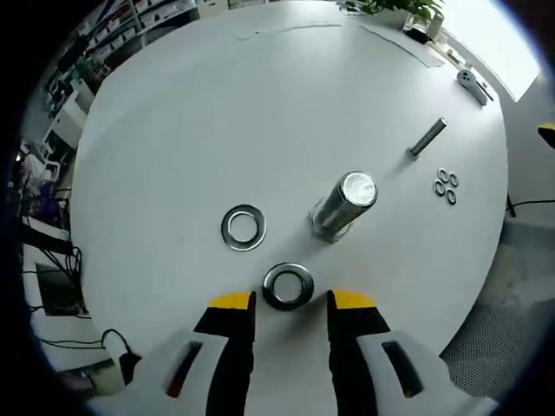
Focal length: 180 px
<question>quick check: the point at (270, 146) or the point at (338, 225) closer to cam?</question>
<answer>the point at (338, 225)</answer>
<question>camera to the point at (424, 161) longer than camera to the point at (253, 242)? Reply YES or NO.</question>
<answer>YES</answer>
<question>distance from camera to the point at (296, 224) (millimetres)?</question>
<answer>139 millimetres</answer>
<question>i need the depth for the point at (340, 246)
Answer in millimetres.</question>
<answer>134 millimetres</answer>
